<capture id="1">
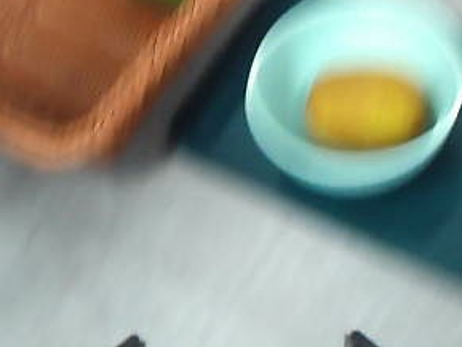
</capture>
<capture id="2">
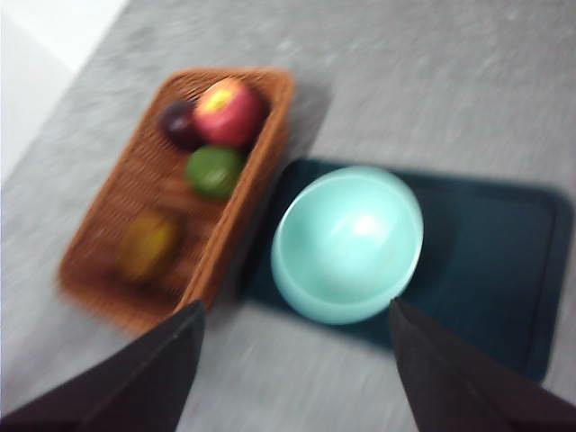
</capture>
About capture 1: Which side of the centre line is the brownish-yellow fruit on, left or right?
right
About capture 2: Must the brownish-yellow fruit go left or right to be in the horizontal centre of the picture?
right
